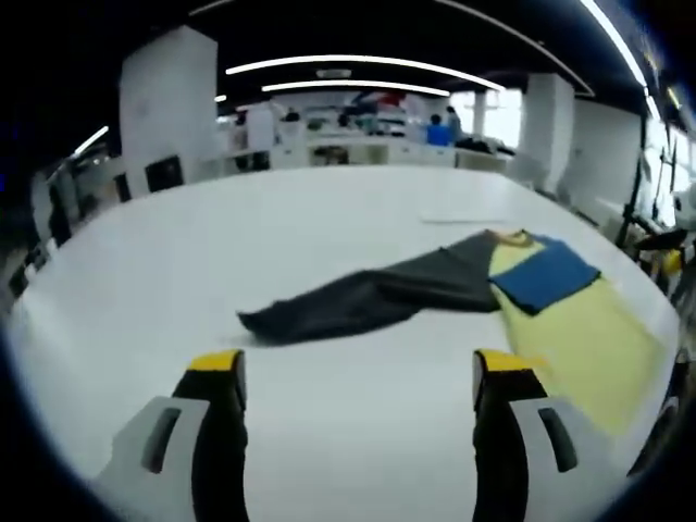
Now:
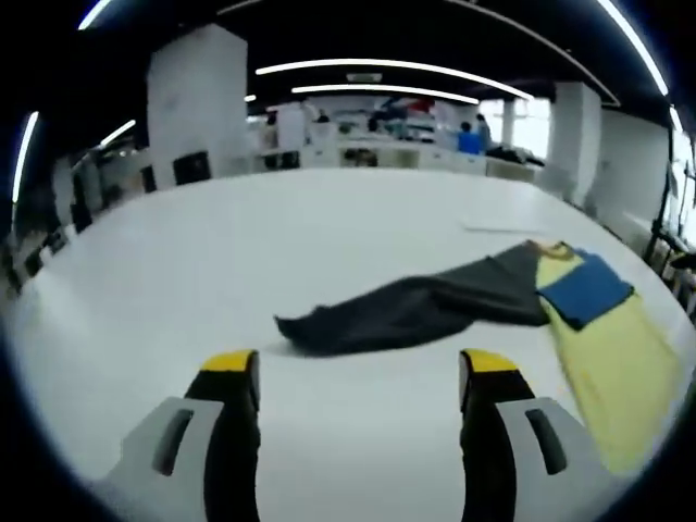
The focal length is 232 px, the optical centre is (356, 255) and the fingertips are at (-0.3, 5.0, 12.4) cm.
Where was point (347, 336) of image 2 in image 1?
[302, 326]
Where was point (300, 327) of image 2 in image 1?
[260, 320]
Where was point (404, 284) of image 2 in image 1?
[354, 278]
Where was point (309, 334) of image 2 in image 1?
[268, 326]
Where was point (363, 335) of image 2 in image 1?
[317, 325]
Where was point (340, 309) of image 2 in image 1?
[296, 302]
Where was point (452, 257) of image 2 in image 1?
[407, 249]
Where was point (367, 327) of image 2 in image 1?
[320, 318]
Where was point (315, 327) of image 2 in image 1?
[274, 320]
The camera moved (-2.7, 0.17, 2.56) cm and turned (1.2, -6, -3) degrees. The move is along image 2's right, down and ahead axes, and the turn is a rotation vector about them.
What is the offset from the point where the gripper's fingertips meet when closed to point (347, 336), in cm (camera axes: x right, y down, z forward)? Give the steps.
In image 1: (302, 326)
Lens distortion: too large to triangulate
Depth ≈ 19.6 cm
Right of the camera ≈ -0.8 cm
Down from the camera ≈ 7.1 cm
Offset = (right, down, depth) − fingertips = (-0.8, 7.1, 19.6) − (-0.3, 5.0, 12.4) = (-0.5, 2.1, 7.2) cm
Is that point where the fingertips would close? no
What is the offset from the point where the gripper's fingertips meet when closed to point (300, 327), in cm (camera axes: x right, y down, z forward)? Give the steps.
In image 1: (260, 320)
Lens distortion: too large to triangulate
Depth ≈ 18.4 cm
Right of the camera ≈ -4.7 cm
Down from the camera ≈ 6.0 cm
Offset = (right, down, depth) − fingertips = (-4.7, 6.0, 18.4) − (-0.3, 5.0, 12.4) = (-4.4, 1.0, 6.0) cm
Is that point where the fingertips would close? no
